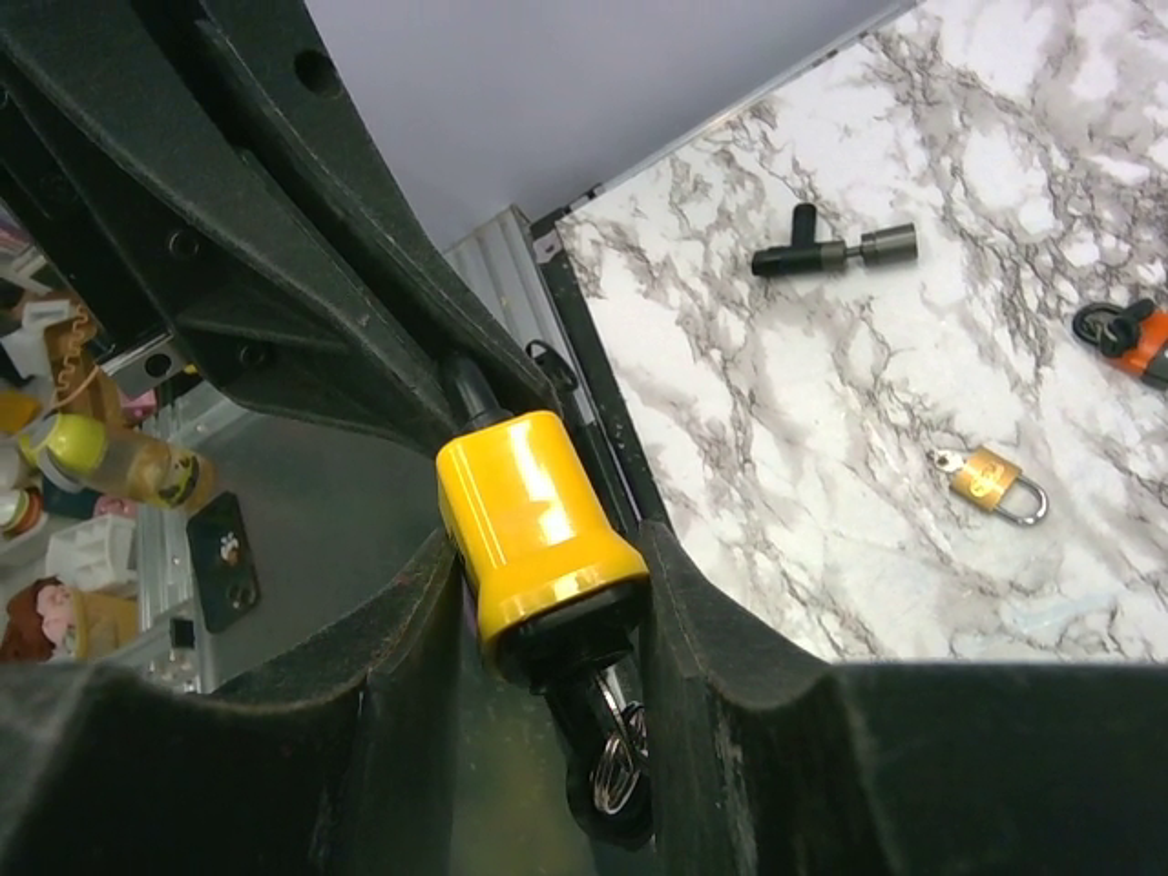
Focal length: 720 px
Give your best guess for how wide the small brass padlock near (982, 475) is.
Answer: Just about 3.6 centimetres.
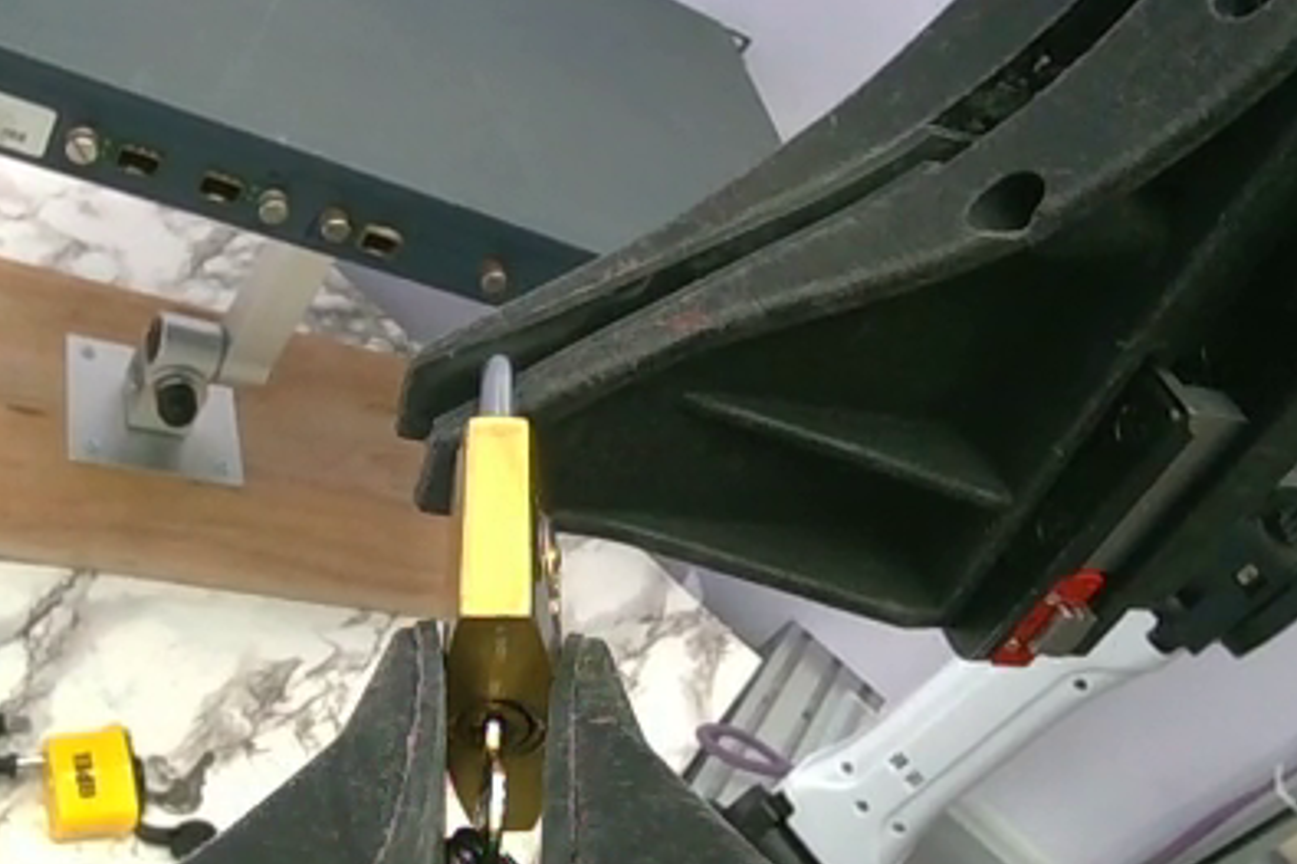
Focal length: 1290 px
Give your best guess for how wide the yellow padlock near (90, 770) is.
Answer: Just about 3.9 centimetres.
